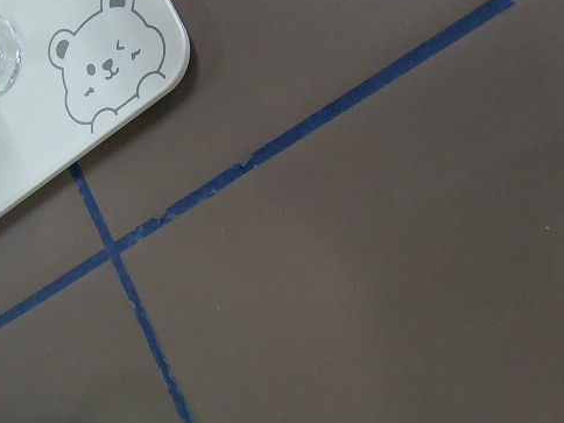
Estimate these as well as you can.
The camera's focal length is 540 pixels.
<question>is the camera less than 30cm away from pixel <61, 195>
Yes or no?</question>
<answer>No</answer>
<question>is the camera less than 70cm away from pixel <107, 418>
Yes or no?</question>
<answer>Yes</answer>
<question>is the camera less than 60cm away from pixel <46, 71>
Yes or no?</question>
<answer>Yes</answer>
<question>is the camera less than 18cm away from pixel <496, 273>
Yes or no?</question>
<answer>No</answer>
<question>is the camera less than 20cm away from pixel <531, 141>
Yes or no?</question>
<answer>No</answer>
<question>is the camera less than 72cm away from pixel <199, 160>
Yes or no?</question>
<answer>Yes</answer>
